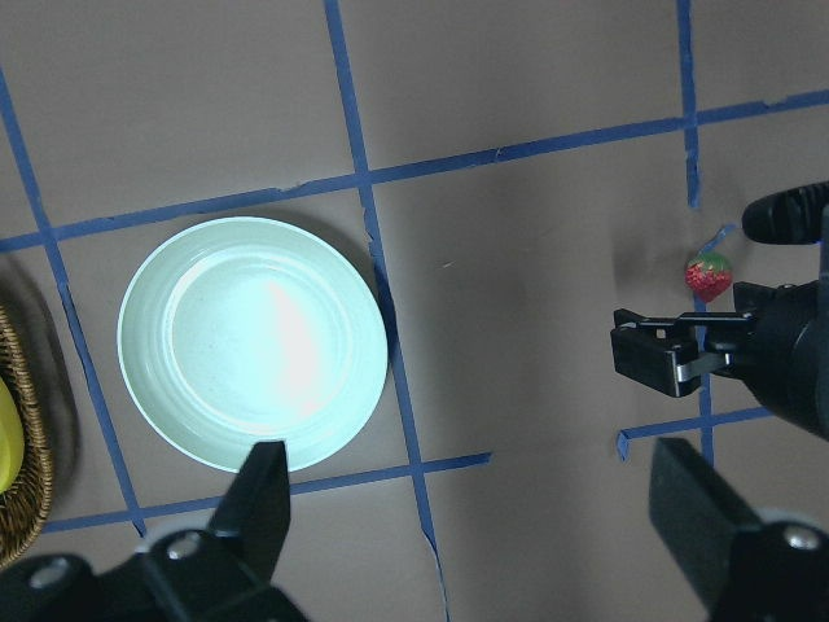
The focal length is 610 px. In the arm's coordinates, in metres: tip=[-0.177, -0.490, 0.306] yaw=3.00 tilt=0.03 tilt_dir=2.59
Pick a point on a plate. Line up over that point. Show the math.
Plate: at (253, 342)
Spot straight below the gripper: (436, 271)
Offset right in the image: about -0.141 m
Offset up in the image: about -0.052 m
Image right, in the arm's axes = (cos(yaw), sin(yaw)) = (cos(3.00), sin(3.00)) = (-0.990, 0.141)
Image up, in the arm's axes = (-sin(yaw), cos(yaw)) = (-0.141, -0.990)
Move = offset right * image right + offset up * image up = -0.141 * (-0.990, 0.141) + (-0.052) * (-0.141, -0.990) = (0.147, 0.032) m
New position = tip + move = (-0.177, -0.490) + (0.147, 0.032) = (-0.030, -0.458) m
Length of the move = sqrt(0.147^2 + 0.032^2) = 0.150 m
Lined up already (within 0.02 m)? 0.150 >= 0.02, so no
